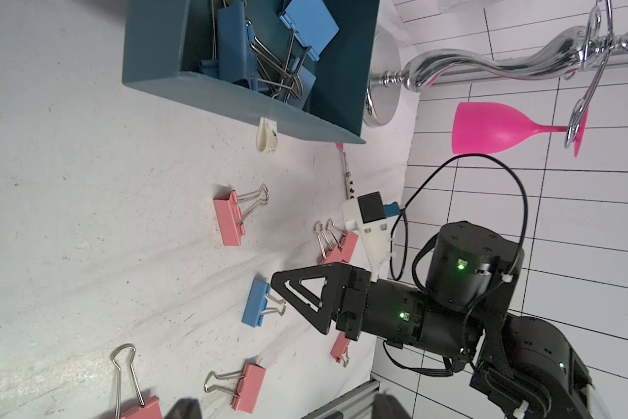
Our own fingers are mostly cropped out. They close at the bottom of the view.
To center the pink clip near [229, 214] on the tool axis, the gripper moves 0.048 m to the left and 0.062 m down.
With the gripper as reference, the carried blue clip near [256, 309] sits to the left.
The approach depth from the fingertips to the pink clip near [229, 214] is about 0.249 m.
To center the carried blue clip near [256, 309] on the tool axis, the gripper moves 0.024 m to the left and 0.184 m down.
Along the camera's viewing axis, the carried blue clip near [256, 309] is 0.405 m out.
